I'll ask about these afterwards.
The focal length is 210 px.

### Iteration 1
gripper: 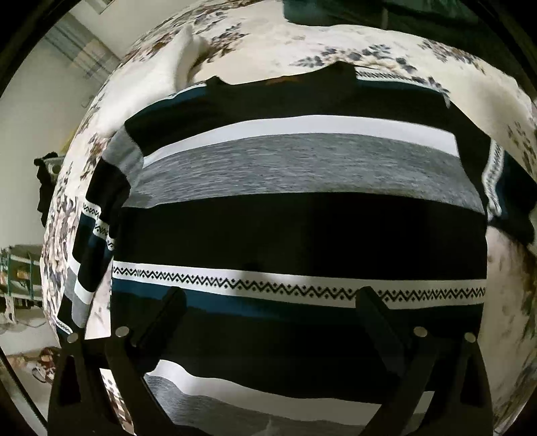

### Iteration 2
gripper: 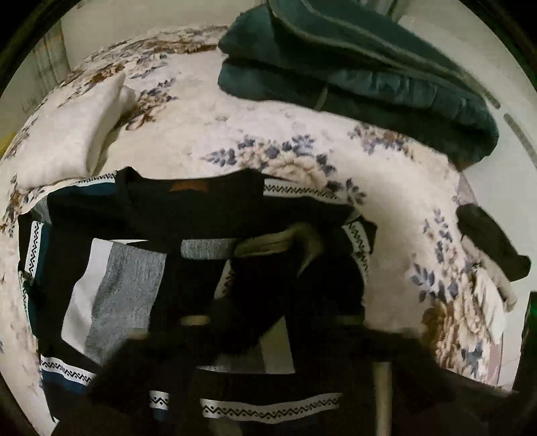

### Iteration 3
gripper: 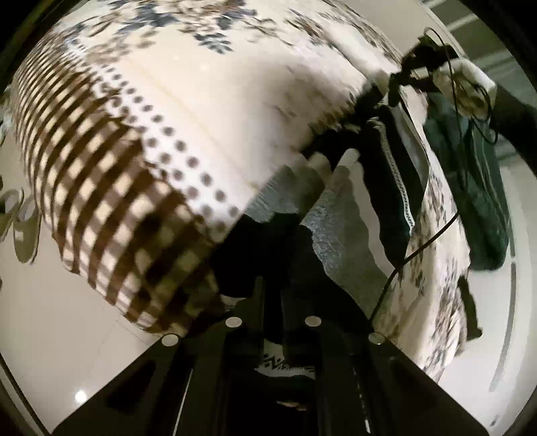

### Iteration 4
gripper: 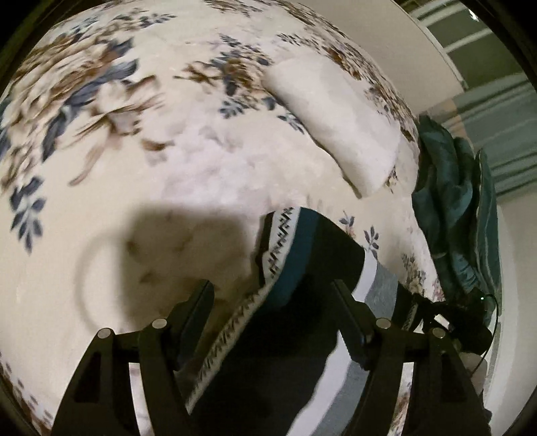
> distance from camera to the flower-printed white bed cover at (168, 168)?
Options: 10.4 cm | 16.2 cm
16.2 cm
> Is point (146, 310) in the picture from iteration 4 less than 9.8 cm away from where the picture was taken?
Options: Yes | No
No
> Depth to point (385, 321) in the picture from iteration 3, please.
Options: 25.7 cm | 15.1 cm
25.7 cm
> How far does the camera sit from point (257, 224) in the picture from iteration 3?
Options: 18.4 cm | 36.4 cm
18.4 cm
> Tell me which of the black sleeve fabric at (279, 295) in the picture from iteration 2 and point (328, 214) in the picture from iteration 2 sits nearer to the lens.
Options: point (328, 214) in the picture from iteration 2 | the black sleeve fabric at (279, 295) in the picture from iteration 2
the black sleeve fabric at (279, 295) in the picture from iteration 2
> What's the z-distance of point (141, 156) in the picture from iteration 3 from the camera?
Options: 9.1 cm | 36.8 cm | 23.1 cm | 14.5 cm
14.5 cm
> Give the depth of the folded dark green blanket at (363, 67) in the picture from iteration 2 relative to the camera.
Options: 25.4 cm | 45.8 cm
25.4 cm
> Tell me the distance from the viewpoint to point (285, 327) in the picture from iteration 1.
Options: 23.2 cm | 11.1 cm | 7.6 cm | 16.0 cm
16.0 cm
